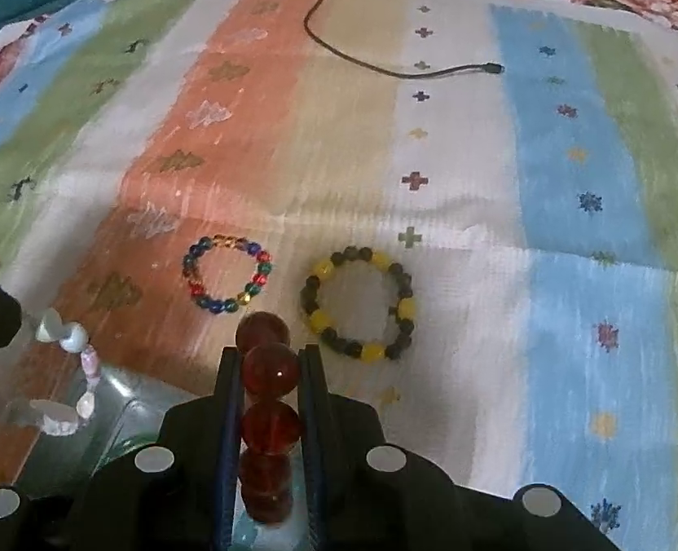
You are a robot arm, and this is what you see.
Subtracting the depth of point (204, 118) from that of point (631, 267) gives -0.103m.
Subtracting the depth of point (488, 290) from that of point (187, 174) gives 0.066m.
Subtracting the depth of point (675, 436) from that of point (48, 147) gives 0.154m.
